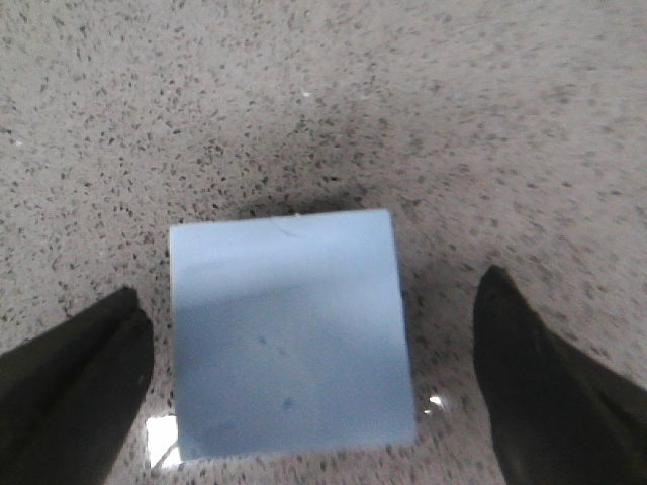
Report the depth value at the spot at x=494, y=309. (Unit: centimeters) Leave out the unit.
10

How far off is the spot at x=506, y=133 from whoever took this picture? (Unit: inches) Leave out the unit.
8

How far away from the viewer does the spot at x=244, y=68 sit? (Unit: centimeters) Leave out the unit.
20

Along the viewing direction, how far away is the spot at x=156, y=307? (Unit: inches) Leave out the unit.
7

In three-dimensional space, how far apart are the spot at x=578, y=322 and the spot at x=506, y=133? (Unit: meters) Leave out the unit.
0.08

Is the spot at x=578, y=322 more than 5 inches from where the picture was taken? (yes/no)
Yes.

